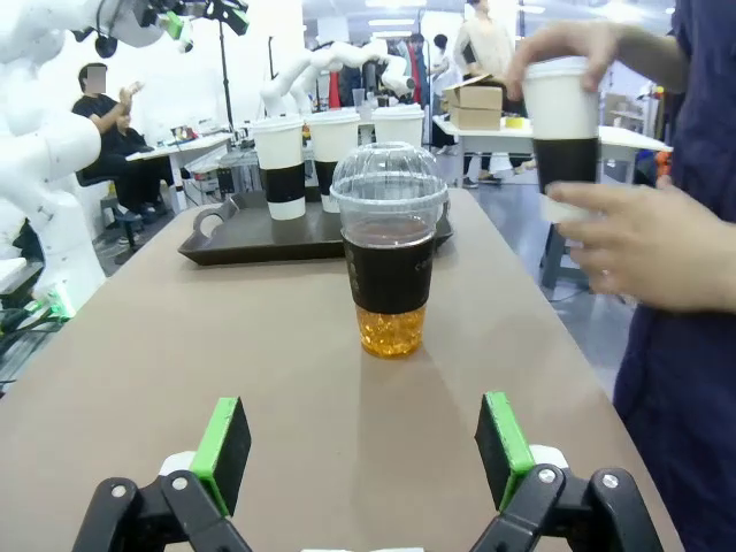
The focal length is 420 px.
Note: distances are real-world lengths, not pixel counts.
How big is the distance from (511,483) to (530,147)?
1773 millimetres

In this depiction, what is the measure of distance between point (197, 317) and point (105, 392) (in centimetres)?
14.1

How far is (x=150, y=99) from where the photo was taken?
2.250 m

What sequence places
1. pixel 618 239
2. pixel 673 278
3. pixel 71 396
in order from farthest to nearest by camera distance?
pixel 71 396 > pixel 618 239 > pixel 673 278

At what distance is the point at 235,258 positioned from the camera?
1.811 feet

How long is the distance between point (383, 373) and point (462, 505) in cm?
14.1

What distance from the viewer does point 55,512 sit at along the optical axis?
20.8 centimetres

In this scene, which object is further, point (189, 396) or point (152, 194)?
point (152, 194)

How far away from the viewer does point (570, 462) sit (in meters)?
0.246

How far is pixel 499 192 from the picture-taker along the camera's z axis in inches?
147.16

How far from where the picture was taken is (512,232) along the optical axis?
2.859 meters

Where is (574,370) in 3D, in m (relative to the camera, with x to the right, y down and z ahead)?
(0.180, 0.074, 0.330)

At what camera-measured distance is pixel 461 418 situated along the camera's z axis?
0.295 m

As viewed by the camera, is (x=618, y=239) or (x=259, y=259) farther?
(x=259, y=259)

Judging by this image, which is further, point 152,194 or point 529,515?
point 152,194

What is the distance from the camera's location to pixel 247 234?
648mm

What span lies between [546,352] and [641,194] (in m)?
0.170

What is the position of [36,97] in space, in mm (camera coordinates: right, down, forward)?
(-680, -386, 588)

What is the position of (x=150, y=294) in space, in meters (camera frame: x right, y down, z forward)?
(-0.288, 0.011, 0.497)

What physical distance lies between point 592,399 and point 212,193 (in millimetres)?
3084

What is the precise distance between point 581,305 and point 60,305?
7.105 feet

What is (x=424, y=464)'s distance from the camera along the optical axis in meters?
0.261

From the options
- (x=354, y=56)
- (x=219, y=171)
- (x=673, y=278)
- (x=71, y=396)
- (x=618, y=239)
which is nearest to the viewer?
(x=673, y=278)
